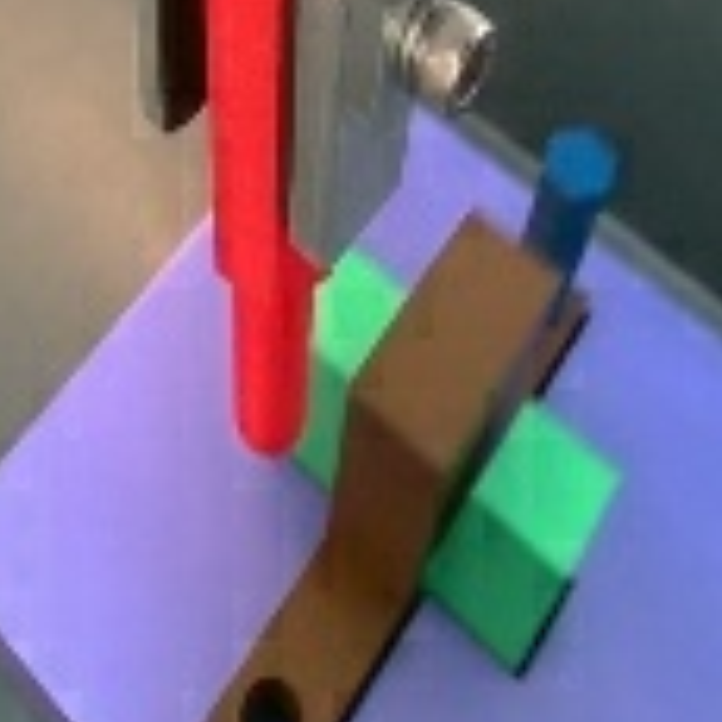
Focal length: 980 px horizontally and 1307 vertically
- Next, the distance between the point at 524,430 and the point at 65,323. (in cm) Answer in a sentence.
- The actual distance between the point at 524,430 and the point at 65,323 is close to 21.3 centimetres.
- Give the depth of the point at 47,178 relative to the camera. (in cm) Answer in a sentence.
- In this image, the depth of the point at 47,178 is roughly 44.2 centimetres.
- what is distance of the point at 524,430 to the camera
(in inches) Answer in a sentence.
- The estimated depth of the point at 524,430 from the camera is 11.4 inches.
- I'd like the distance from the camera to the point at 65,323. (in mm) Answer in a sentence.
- From where the picture was taken, the point at 65,323 is about 411 millimetres away.
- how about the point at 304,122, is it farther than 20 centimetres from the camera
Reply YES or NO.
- NO
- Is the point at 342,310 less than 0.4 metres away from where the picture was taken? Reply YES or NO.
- YES
